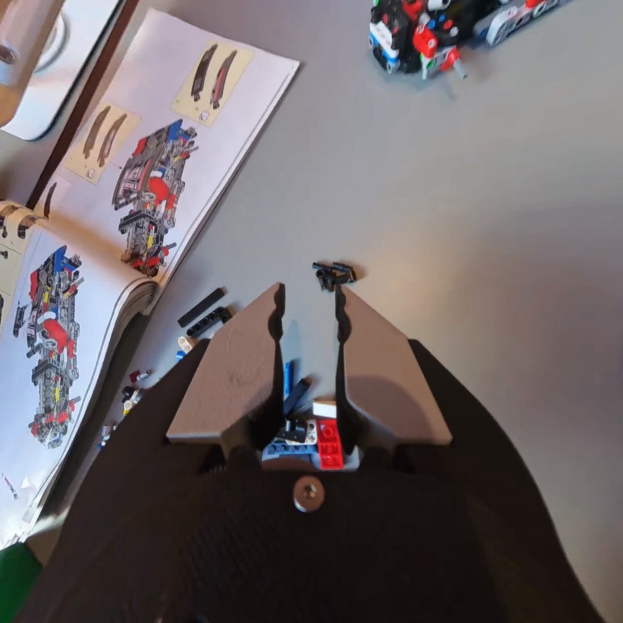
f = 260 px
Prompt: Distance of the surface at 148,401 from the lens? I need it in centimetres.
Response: Its depth is about 7.2 cm.

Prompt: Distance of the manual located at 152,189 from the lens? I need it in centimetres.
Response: Its depth is about 25.3 cm.

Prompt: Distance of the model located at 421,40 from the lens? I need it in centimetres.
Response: Its depth is about 19.2 cm.

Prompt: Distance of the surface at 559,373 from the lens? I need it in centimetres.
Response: Its depth is about 17.0 cm.

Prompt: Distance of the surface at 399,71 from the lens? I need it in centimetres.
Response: Its depth is about 22.2 cm.

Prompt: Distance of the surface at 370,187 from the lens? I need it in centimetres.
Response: Its depth is about 21.4 cm.

